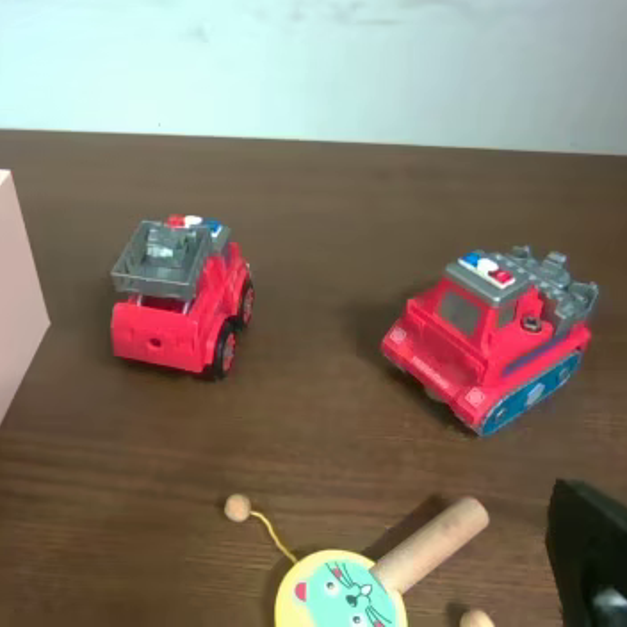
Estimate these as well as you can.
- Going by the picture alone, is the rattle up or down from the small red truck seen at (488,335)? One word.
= down
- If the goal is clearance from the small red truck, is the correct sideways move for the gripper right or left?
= left
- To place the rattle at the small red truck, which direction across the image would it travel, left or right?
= right
